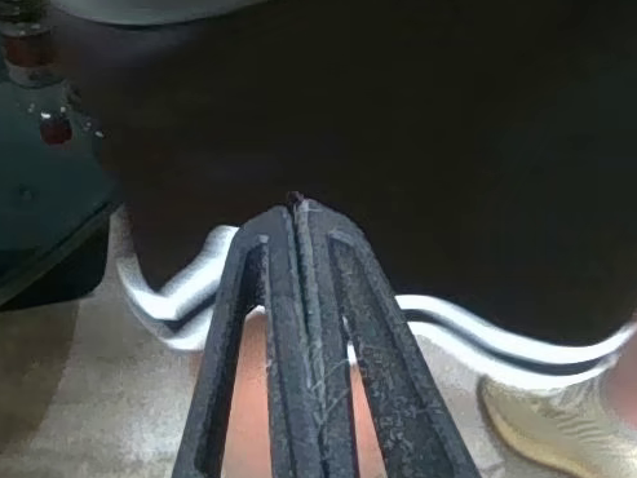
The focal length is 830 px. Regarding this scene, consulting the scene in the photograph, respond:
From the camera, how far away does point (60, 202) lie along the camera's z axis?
532 millimetres

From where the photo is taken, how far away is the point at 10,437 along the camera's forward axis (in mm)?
860

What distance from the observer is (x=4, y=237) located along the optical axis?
50.6 centimetres

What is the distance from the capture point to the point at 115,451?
0.86m
